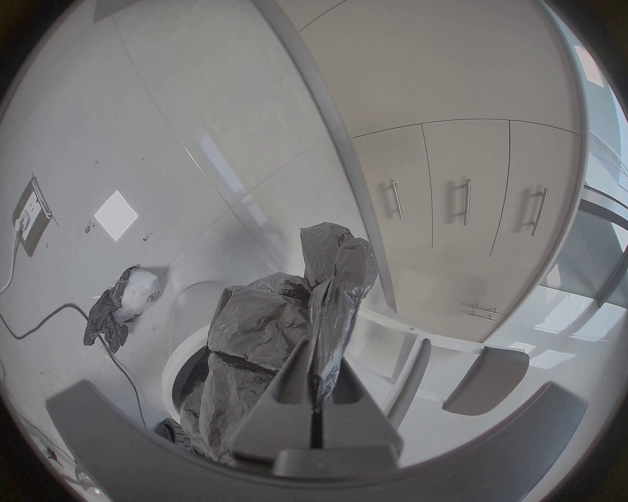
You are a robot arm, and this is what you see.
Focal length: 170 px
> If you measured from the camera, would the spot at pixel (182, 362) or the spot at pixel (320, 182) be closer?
the spot at pixel (182, 362)
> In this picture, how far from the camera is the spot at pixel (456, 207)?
roughly 0.416 m
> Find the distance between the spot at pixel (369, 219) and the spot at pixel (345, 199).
roughly 0.167 m
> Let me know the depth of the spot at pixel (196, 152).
roughly 0.291 m
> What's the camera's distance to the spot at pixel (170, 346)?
roughly 0.305 m
